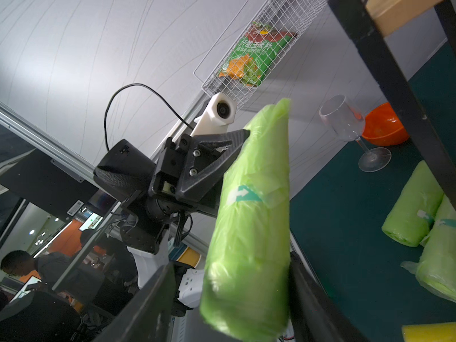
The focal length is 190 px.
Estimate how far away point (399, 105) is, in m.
0.120
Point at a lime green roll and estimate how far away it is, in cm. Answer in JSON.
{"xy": [244, 308], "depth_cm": 7.9}
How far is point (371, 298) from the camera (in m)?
0.311
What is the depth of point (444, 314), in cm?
24.8
